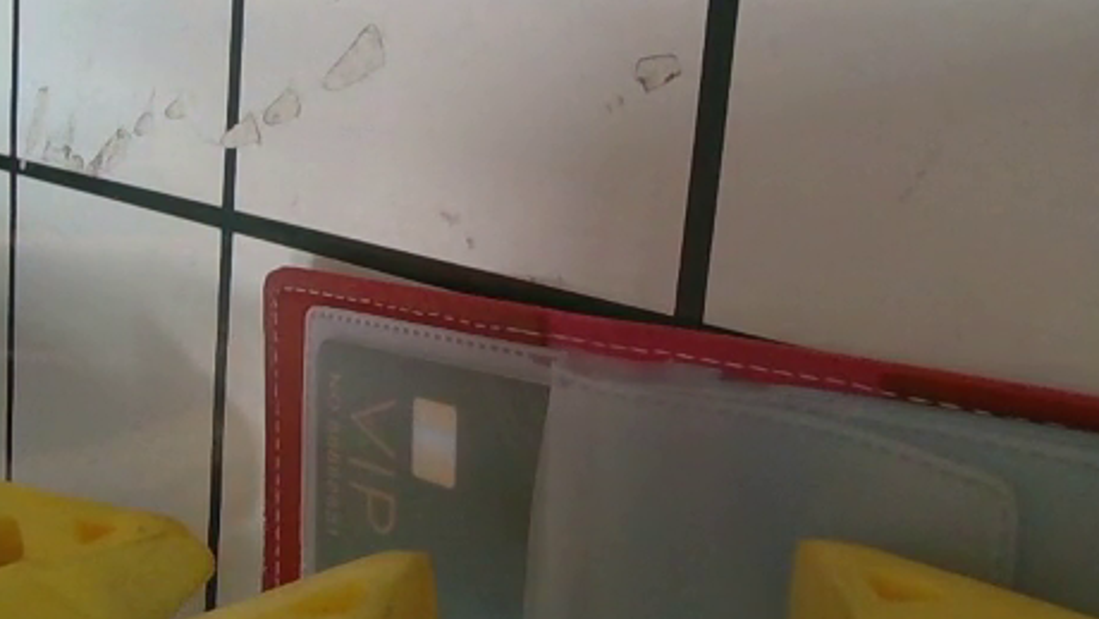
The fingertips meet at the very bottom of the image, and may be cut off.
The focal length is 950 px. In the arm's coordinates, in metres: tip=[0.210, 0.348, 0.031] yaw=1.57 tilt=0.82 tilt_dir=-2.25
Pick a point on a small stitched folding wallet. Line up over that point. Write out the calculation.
Small stitched folding wallet: at (608, 483)
Going straight down, the gripper lands at: (695, 559)
Error right in the image ≈ -0.012 m
Error up in the image ≈ 0.007 m
Image right, in the arm's axes = (cos(yaw), sin(yaw)) = (cos(1.57), sin(1.57)) = (0.001, 1.000)
Image up, in the arm's axes = (-sin(yaw), cos(yaw)) = (-1.000, 0.001)
Move = error right × image right + error up × image up = -0.012 × (0.001, 1.000) + 0.007 × (-1.000, 0.001) = (-0.007, -0.012) m
Target = tip + move = (0.210, 0.348) + (-0.007, -0.012) = (0.203, 0.336) m
Distance to move = √((-0.007)² + (-0.012)²) = 0.014 m
Lined up to begin with (within 0.02 m)? 0.014 < 0.02, so yes
